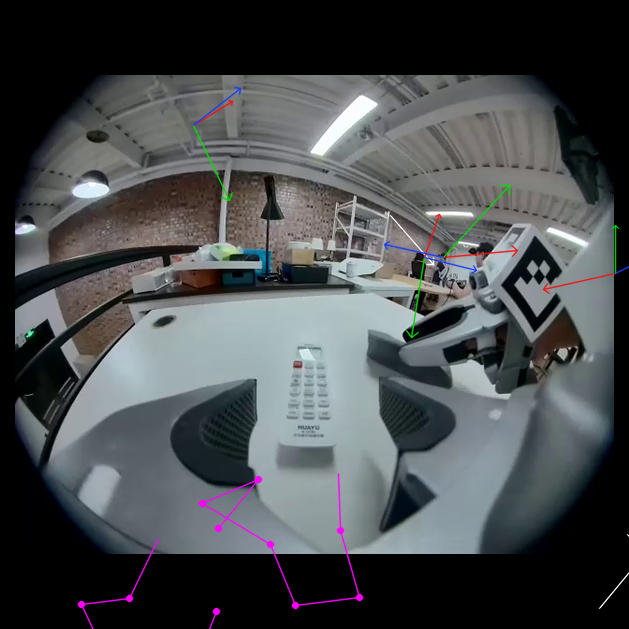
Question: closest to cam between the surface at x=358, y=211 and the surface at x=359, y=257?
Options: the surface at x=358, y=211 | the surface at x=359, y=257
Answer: the surface at x=358, y=211

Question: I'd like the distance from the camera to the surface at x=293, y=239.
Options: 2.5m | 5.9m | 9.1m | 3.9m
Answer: 2.5m

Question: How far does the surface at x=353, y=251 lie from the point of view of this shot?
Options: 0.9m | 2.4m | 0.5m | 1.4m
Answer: 2.4m

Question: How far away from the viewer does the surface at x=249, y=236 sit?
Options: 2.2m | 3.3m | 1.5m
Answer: 2.2m

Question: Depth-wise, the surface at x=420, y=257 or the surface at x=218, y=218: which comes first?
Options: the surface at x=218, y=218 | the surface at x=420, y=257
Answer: the surface at x=218, y=218

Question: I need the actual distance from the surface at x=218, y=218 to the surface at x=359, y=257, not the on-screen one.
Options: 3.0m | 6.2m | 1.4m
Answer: 3.0m

